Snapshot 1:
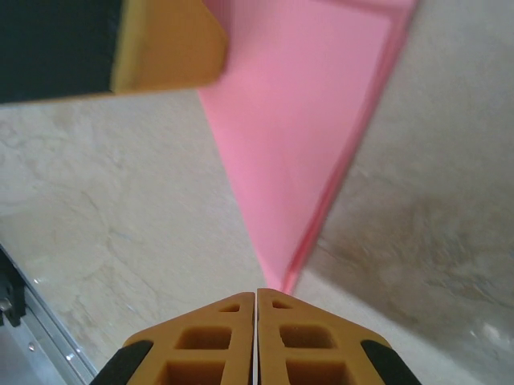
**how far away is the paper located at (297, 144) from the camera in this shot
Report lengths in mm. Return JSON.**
{"estimate_mm": 98}

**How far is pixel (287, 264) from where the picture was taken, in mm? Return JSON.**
{"estimate_mm": 112}

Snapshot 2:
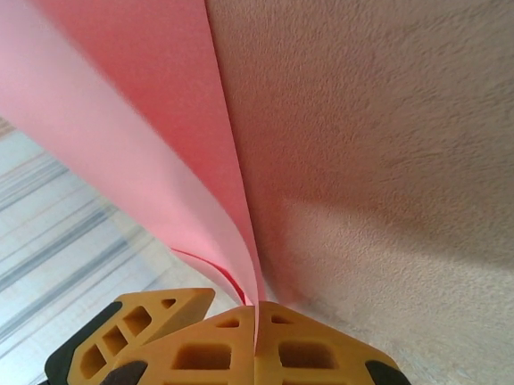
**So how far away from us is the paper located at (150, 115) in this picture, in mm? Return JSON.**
{"estimate_mm": 108}

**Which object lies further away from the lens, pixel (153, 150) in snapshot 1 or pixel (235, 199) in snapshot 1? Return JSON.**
{"estimate": "pixel (153, 150) in snapshot 1"}

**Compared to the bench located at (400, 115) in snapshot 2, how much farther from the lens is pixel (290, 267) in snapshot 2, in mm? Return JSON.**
{"estimate_mm": 83}

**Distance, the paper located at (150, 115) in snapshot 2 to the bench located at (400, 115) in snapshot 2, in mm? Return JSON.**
{"estimate_mm": 74}

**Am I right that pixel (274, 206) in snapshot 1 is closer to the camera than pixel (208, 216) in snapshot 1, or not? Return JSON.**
{"estimate": true}

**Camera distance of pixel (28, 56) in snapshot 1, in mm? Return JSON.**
{"estimate_mm": 67}

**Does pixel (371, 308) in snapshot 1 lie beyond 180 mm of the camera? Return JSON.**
{"estimate": false}

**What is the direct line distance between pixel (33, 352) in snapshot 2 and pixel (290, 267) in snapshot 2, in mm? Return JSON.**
{"estimate_mm": 684}

